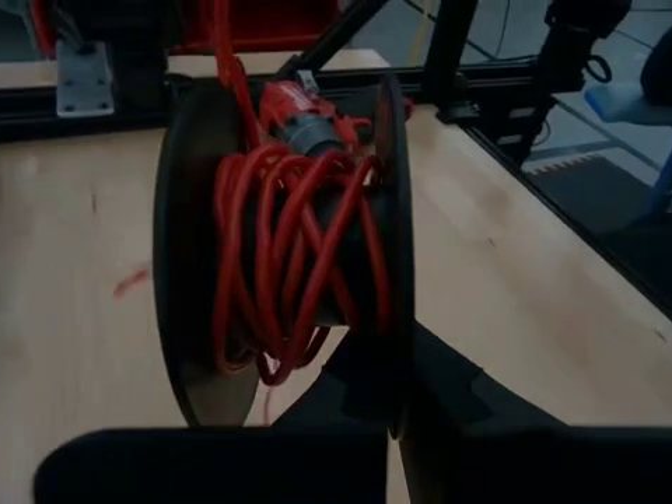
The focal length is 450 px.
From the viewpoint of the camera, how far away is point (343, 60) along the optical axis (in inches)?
26.21

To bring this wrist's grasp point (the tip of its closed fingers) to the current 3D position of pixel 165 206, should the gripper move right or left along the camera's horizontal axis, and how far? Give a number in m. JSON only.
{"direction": "left", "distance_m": 0.047}

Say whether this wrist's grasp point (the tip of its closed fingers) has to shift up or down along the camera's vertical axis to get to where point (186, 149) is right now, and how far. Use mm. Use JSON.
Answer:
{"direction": "up", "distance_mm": 42}

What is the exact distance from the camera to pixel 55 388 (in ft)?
0.901

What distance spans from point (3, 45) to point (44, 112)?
2.445 metres

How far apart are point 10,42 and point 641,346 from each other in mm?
2950

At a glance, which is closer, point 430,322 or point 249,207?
point 249,207

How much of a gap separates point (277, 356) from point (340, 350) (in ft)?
0.077

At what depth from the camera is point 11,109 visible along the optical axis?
18.07 inches

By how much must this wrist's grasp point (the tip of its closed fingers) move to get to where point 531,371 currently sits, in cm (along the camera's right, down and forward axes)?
(12.6, 6.6, 20.8)

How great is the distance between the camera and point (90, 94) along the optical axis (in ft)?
1.563

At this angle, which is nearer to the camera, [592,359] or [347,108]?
[592,359]

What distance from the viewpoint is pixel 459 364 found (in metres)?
0.076

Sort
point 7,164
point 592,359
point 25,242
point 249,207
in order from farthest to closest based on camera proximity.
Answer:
point 7,164, point 25,242, point 592,359, point 249,207

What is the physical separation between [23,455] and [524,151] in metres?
0.738

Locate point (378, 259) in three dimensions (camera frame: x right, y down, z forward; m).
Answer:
(0.009, 0.002, 0.093)

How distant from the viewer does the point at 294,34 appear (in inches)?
73.39

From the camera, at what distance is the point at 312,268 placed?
9.7cm

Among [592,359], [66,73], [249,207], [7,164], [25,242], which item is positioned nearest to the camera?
[249,207]

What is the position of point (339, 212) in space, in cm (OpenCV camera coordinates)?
(0.1, -0.9, 9.7)

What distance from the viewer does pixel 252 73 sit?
0.589 metres

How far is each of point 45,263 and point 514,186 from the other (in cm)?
44.4

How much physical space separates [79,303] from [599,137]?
2646 mm

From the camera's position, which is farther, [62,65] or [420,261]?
[62,65]

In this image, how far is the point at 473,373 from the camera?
0.073 m

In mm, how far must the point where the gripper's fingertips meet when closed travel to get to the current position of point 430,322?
240

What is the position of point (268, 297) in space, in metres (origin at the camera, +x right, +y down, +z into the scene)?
(-0.014, 0.010, 0.097)
